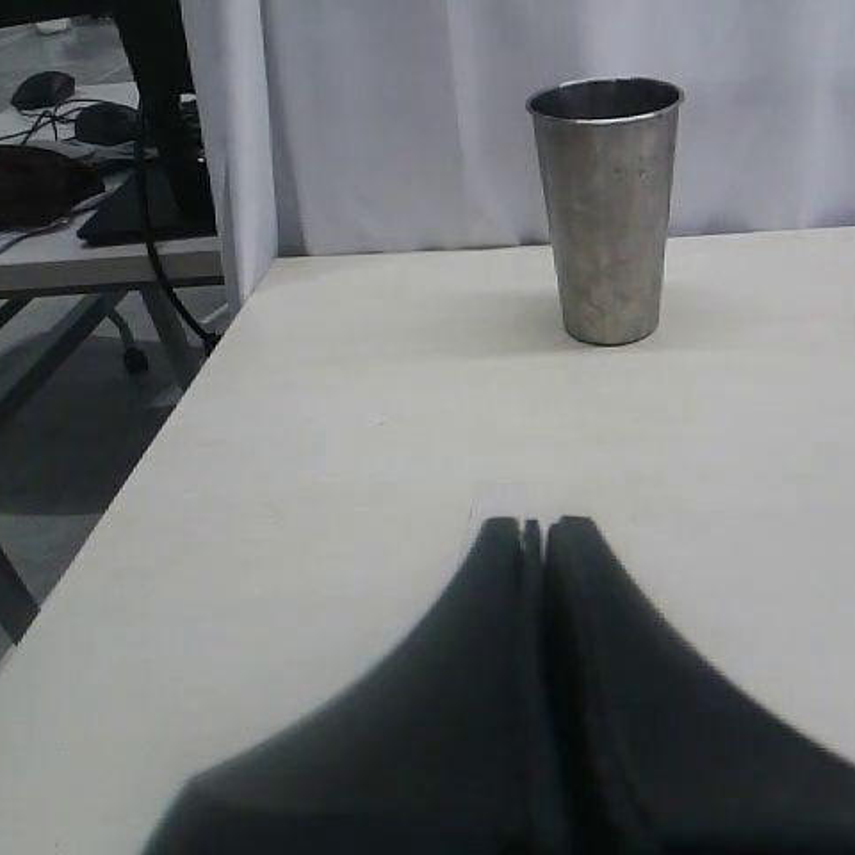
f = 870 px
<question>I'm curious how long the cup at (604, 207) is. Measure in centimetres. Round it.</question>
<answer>approximately 17 centimetres</answer>
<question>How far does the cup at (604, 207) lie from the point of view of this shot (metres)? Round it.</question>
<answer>approximately 0.50 metres</answer>
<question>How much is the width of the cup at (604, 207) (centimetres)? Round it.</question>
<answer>approximately 7 centimetres</answer>
